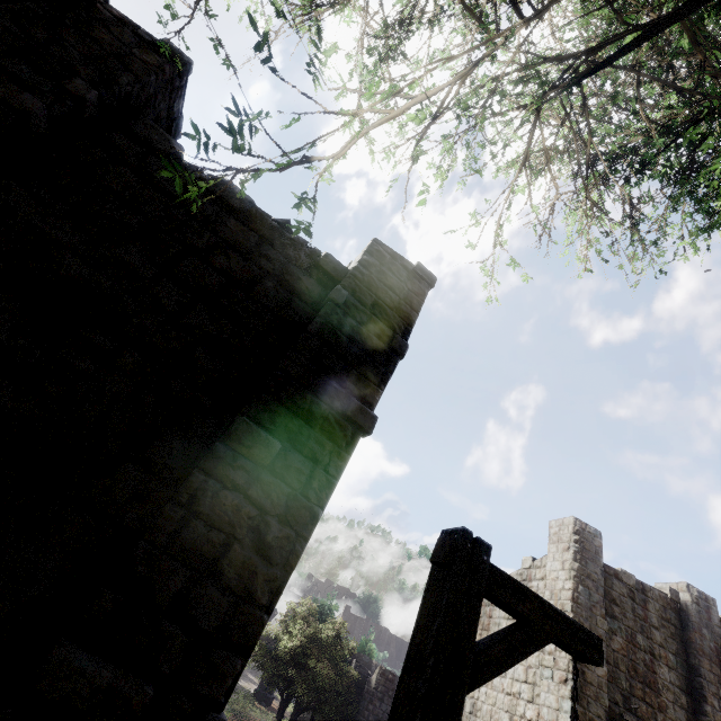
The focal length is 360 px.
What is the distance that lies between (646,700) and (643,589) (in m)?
3.42

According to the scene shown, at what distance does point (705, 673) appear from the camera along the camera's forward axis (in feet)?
40.2

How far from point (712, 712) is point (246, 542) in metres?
17.8

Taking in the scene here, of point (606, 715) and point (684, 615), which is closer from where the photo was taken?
point (606, 715)

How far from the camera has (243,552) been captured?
323cm

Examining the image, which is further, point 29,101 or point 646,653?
point 646,653

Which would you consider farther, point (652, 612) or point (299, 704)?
point (299, 704)

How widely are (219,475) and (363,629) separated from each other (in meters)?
91.5

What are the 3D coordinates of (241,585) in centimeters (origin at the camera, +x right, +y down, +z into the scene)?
(-103, 195, 313)

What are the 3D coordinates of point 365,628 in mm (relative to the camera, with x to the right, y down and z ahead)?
(1071, 56545, 76188)

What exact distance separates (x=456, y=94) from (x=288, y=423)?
3.18 meters

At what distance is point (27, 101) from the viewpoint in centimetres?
381

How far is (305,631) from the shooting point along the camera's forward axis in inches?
877

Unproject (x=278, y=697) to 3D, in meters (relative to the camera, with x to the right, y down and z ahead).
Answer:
(-9.90, 40.89, 43.69)

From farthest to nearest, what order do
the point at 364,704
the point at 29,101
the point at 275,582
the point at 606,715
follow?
the point at 364,704
the point at 606,715
the point at 29,101
the point at 275,582

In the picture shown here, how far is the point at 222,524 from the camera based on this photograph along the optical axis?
127 inches

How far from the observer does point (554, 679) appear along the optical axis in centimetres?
1139

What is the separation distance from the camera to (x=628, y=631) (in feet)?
41.5

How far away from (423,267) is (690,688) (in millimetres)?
17282

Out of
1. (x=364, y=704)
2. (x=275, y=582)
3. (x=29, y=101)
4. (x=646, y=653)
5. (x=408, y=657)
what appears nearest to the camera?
(x=408, y=657)

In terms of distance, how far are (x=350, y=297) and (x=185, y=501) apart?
10.6 ft

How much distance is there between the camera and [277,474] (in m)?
3.65

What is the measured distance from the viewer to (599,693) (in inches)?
431
